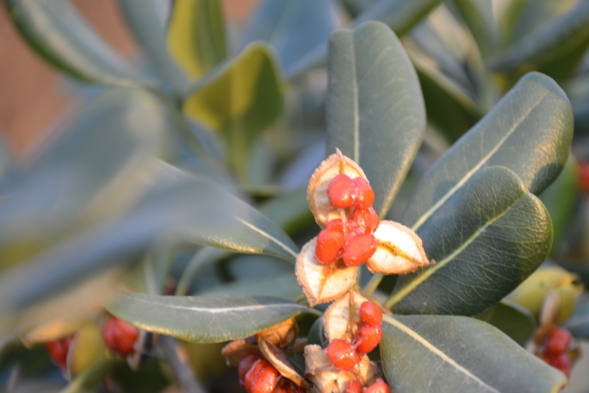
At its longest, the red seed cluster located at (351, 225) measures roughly 1.2 cm.
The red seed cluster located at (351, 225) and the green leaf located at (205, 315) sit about 2.4 cm from each other.
